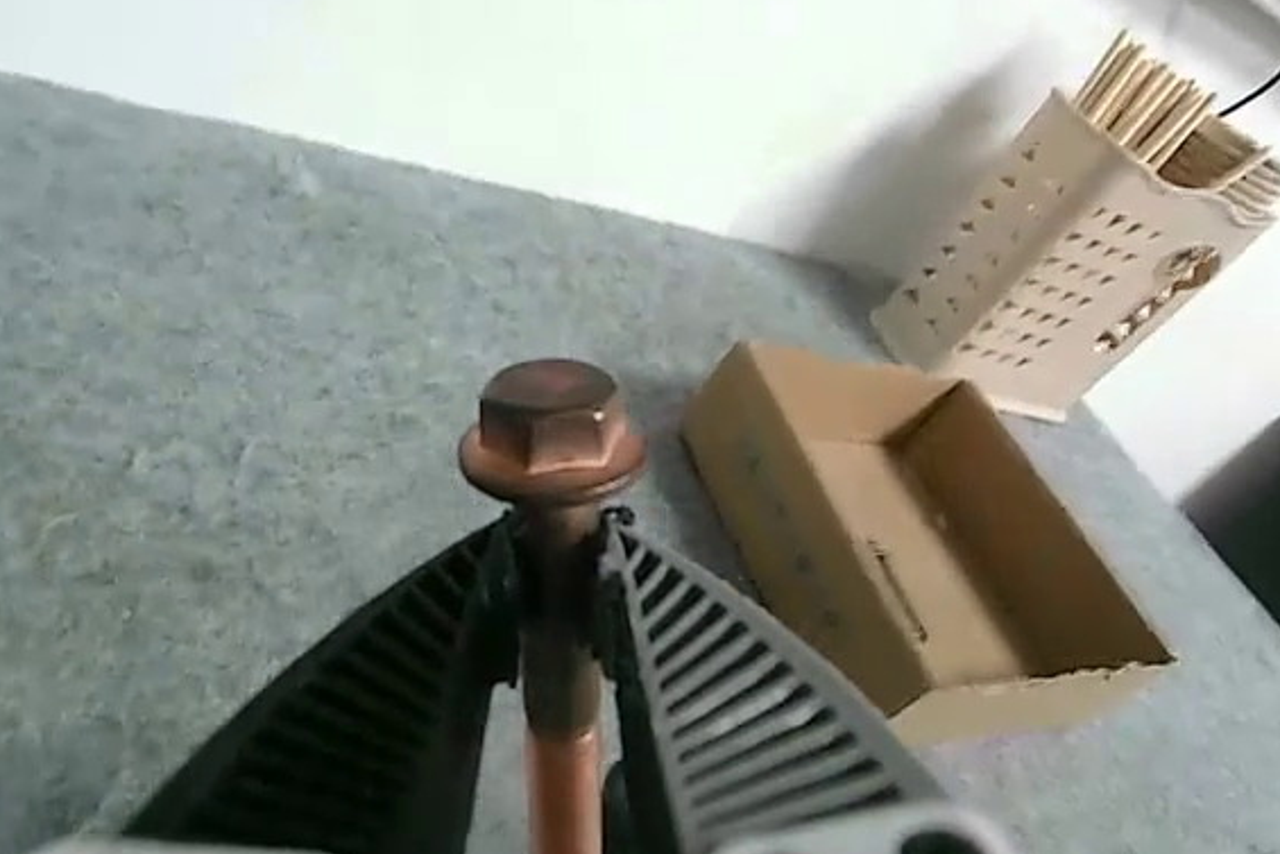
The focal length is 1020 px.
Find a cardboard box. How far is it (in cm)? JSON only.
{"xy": [898, 528], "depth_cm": 46.1}
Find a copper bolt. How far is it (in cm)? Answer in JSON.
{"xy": [551, 449], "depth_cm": 11.1}
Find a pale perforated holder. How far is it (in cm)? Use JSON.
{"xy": [1074, 250], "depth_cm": 53.8}
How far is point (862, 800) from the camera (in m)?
0.08
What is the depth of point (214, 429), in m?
0.31
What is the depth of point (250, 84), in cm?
42.5
